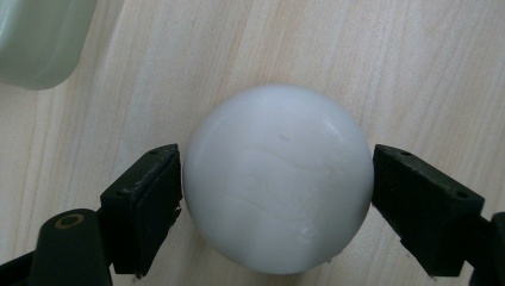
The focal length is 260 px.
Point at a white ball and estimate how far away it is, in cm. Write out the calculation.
Pixel: (278, 175)
Opposite edges: (236, 262), (320, 94)
Apparent size = √((320 - 236)² + (262 - 94)²) = 188 px
Real size ≈ 5.6 cm
Depth = focal length · real size / apparent size = 260 · 5.6 / 188 = 7.7 cm
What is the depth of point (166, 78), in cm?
11.5
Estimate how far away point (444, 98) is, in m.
0.116
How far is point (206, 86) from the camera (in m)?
0.115
